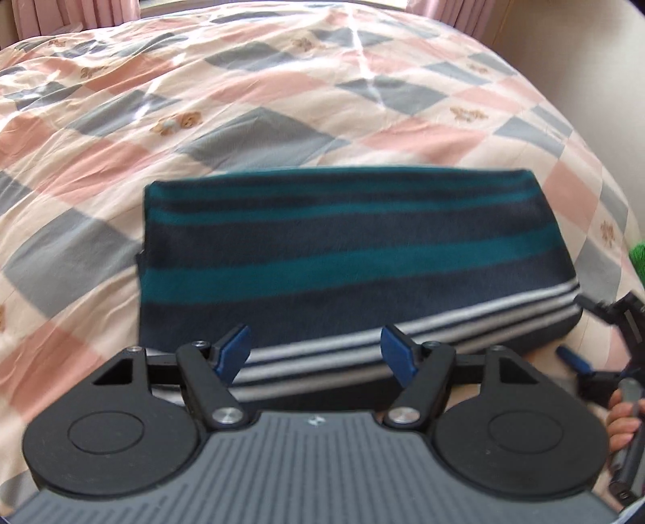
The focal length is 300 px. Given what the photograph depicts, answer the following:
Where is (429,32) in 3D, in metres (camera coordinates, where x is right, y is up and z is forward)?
(0.360, 0.715, 0.703)

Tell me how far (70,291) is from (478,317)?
0.383m

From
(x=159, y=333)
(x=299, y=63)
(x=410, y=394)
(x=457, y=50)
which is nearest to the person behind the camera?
(x=410, y=394)

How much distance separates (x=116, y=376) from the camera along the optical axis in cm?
7.4

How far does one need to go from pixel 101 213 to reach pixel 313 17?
0.715m

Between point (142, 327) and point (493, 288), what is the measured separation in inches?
12.45

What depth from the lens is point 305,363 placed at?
0.691 ft

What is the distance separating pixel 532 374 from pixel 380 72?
60.6cm

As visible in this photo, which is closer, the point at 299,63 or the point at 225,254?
the point at 225,254

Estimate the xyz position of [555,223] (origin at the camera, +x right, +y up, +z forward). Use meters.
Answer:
(0.304, 0.045, 0.291)

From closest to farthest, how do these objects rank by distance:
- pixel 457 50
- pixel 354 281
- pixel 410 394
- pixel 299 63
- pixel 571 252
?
pixel 410 394
pixel 354 281
pixel 571 252
pixel 299 63
pixel 457 50

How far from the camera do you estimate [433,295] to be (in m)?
0.248

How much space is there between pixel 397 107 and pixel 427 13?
132.1 centimetres

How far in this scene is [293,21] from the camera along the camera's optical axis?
58.1 centimetres

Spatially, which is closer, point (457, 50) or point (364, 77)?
point (364, 77)

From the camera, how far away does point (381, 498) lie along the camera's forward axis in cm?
3.8

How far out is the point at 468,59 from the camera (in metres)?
0.647

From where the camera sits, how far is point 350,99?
0.434 m

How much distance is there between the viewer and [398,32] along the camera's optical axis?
646mm

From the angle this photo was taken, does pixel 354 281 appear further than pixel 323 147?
No

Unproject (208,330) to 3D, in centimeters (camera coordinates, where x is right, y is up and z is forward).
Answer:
(-8.5, -5.7, 22.2)

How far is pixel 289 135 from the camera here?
0.375 metres

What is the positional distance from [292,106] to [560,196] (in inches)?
17.48
